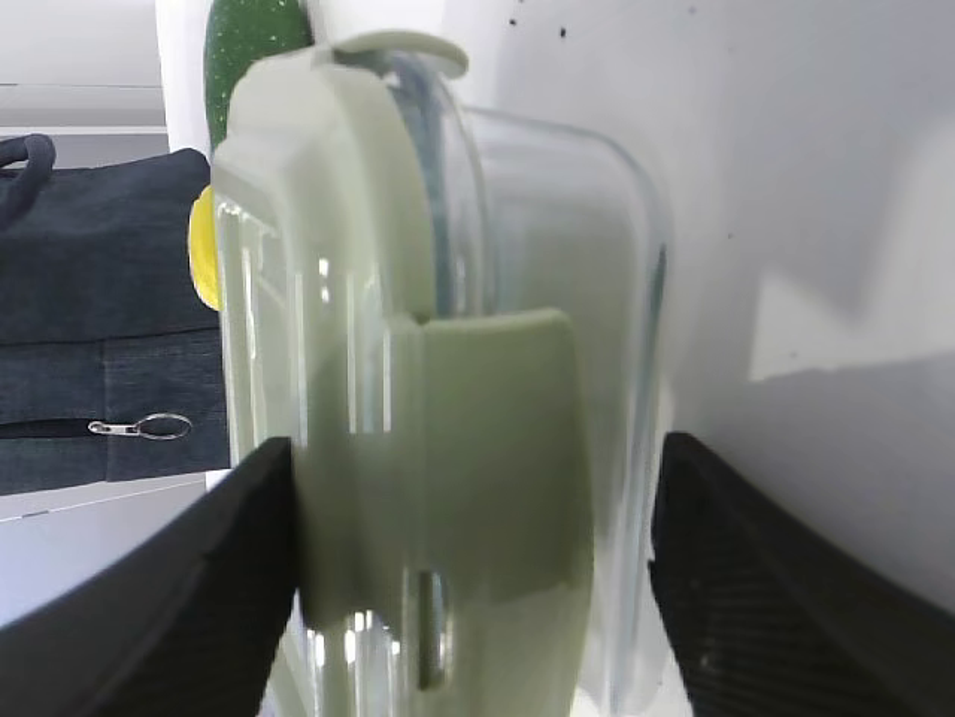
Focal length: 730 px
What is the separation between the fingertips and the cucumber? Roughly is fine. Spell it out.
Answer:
twenty-two centimetres
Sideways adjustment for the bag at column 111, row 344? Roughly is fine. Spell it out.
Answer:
left nineteen centimetres
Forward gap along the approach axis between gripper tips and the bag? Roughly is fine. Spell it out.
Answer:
twenty-six centimetres
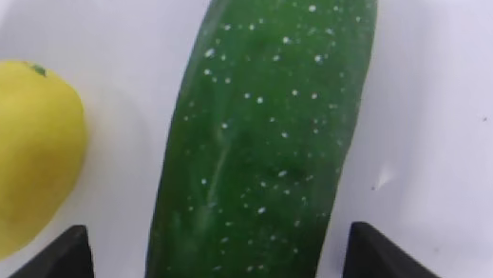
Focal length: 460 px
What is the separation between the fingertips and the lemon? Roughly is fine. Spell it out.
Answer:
seven centimetres
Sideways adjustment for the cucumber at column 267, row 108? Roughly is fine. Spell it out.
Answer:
right one centimetre
